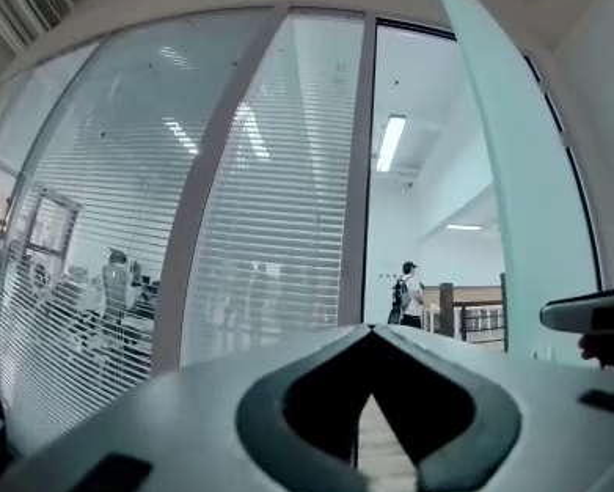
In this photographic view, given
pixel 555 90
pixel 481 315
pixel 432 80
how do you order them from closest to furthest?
pixel 555 90
pixel 432 80
pixel 481 315

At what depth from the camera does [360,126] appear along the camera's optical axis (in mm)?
653

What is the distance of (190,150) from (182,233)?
10.36 inches

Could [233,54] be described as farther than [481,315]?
No

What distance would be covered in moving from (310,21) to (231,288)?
113.6cm

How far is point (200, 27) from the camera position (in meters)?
0.87

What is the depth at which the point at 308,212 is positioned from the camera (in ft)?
2.06

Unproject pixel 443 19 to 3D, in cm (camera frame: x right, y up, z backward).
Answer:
(61.6, 114.2, -72.9)

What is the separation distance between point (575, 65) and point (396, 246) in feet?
12.39

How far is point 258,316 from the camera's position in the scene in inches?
23.47

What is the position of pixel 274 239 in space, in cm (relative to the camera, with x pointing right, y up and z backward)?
(-8.5, 1.6, -62.6)

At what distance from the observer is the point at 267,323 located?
0.59 meters

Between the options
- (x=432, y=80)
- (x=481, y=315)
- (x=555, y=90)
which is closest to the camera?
(x=555, y=90)

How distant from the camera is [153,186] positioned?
27.24 inches

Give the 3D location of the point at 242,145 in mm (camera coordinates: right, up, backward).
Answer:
(-205, 296, -694)

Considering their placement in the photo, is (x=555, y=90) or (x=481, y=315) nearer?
(x=555, y=90)

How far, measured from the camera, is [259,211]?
0.65 metres

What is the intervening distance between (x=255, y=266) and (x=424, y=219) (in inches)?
149.91

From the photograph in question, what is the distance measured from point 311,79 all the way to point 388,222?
3.83m

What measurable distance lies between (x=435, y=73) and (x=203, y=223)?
3.01 metres

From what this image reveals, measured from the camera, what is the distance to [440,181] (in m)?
3.08

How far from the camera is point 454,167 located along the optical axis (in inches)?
102.61

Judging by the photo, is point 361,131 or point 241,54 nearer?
point 361,131
